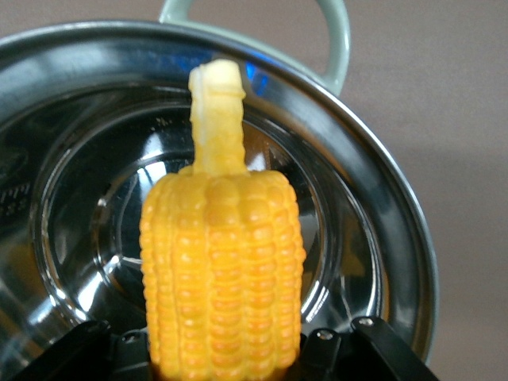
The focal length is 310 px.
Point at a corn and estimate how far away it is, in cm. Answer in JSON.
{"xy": [223, 254], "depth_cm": 8.0}
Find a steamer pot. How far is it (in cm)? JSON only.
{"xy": [96, 99], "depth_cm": 13.6}
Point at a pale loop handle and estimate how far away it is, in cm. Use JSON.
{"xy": [175, 16], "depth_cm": 11.5}
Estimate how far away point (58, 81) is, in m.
0.11
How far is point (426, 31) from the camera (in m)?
0.23
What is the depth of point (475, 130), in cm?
24.5
